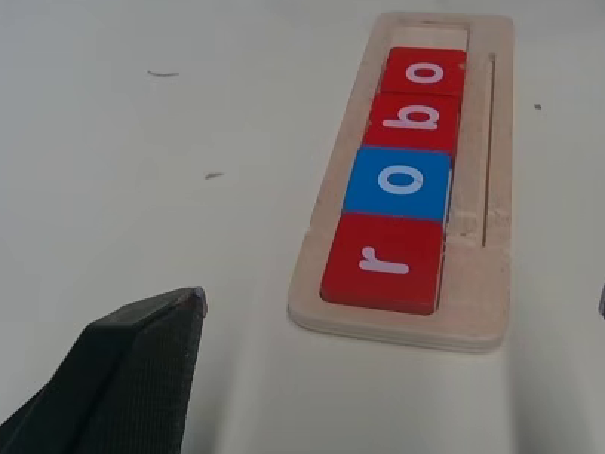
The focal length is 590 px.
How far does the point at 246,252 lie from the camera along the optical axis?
0.200 meters

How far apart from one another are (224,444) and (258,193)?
9.4 centimetres

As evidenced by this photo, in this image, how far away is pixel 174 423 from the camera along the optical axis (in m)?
0.088

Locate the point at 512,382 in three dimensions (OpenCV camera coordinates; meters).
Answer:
(0.058, 0.043, 0.157)

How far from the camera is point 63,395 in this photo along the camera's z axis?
0.228ft

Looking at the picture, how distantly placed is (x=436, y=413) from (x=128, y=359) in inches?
4.07

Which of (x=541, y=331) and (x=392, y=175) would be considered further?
(x=392, y=175)

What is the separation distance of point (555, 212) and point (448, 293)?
5.6 cm

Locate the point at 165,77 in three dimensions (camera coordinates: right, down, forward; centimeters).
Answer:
(-6.1, -6.7, 27.4)

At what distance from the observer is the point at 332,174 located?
0.704 ft

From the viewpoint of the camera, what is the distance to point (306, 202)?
213 mm

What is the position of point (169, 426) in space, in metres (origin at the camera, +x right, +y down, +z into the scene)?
(-0.019, 0.029, 0.086)

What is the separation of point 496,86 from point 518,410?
14.4cm

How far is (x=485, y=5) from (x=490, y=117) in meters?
0.096

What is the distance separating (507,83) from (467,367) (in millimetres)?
135

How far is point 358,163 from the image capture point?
20.7 cm

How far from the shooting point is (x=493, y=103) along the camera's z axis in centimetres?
23.5

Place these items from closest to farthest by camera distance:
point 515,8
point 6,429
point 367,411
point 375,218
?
1. point 6,429
2. point 367,411
3. point 375,218
4. point 515,8

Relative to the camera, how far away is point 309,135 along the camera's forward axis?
23.8 cm

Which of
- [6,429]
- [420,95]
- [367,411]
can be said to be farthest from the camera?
[420,95]

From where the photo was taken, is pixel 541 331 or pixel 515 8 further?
pixel 515 8

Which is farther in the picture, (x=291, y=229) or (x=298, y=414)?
(x=291, y=229)

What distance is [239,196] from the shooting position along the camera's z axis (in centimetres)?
21.8
